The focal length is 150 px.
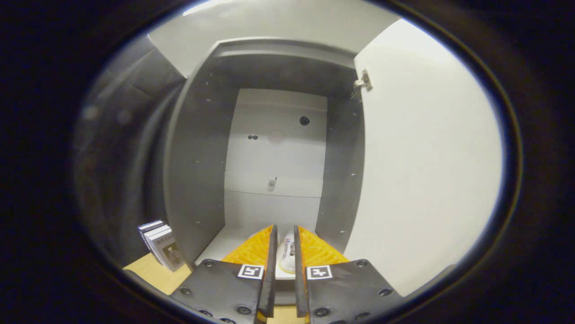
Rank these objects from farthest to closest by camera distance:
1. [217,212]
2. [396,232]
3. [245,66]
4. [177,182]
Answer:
1. [217,212]
2. [245,66]
3. [177,182]
4. [396,232]

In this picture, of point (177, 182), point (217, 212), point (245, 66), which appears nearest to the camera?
point (177, 182)

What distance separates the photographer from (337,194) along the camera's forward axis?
36.6 cm

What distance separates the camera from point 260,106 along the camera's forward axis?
478 mm

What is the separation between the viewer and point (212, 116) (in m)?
0.31

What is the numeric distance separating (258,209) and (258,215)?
2.7 cm

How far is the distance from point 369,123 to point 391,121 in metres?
0.06

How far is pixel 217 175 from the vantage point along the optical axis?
0.39 m

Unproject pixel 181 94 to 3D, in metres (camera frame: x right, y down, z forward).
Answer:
(-0.188, -0.143, 0.167)

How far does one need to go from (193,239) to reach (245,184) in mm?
272

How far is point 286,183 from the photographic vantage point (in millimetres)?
484

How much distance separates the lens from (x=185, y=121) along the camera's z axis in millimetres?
199

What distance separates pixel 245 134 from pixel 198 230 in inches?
14.43

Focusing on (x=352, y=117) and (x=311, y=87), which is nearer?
(x=352, y=117)

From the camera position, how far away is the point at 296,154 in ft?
1.60

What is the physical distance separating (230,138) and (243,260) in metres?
0.46

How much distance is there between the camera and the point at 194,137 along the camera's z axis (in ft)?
0.80

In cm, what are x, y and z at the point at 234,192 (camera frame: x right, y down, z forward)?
(-19.3, 9.5, 46.8)

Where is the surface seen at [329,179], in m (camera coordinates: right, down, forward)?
(0.116, 0.039, 0.430)

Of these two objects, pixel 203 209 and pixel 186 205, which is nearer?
pixel 186 205

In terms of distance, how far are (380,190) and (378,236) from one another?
0.08 metres

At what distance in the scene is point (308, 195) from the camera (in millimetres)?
489

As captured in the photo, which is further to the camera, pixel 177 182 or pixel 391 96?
pixel 177 182
